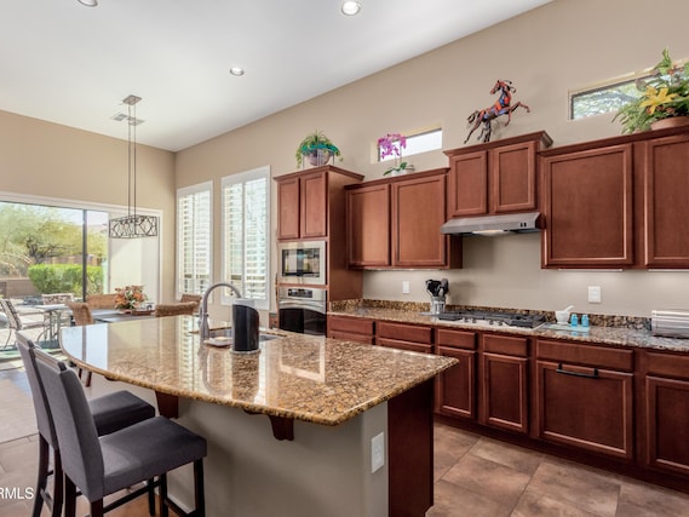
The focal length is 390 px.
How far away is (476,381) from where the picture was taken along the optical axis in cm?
309

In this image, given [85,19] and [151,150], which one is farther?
[151,150]

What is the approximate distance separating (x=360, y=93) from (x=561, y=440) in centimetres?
392

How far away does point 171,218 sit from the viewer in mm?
7139

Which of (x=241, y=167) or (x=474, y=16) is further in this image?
(x=241, y=167)

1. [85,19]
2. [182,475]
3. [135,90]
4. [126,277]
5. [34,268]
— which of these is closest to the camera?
[182,475]

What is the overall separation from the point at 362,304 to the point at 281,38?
2.87 metres

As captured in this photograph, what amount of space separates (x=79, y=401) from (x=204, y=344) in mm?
842

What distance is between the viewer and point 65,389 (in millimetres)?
1298

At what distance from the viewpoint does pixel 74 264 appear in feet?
19.6

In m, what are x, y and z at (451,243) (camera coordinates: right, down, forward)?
(0.98, -0.13, 3.58)

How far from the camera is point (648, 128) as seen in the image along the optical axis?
2651 millimetres

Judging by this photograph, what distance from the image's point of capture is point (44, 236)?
18.7 feet

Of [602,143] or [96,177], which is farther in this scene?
[96,177]

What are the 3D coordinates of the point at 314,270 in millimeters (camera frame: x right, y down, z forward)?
(-336, 133, 4215)

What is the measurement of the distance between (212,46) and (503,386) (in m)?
4.02

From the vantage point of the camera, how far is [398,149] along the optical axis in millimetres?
4217

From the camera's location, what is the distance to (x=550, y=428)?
2.75 m

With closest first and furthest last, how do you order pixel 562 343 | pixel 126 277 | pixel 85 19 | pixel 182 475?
pixel 182 475
pixel 562 343
pixel 85 19
pixel 126 277

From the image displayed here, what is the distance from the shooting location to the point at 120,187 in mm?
6413

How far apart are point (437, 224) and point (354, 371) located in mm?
2277

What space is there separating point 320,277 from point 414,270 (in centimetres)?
100

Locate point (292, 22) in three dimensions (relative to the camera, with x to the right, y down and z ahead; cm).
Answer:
(-47, -210, 342)
